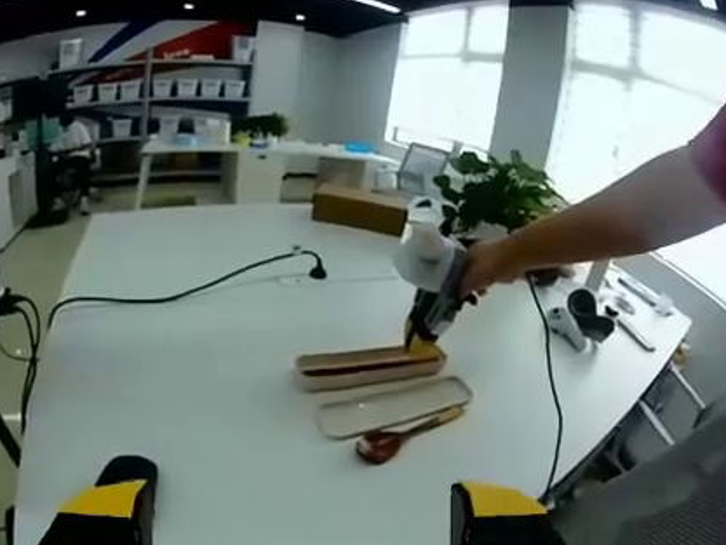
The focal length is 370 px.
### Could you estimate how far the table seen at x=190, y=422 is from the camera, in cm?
Around 37.1 cm.

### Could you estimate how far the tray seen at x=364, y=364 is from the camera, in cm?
Around 52.5 cm.

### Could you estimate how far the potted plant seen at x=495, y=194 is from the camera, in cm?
Around 112.7 cm.

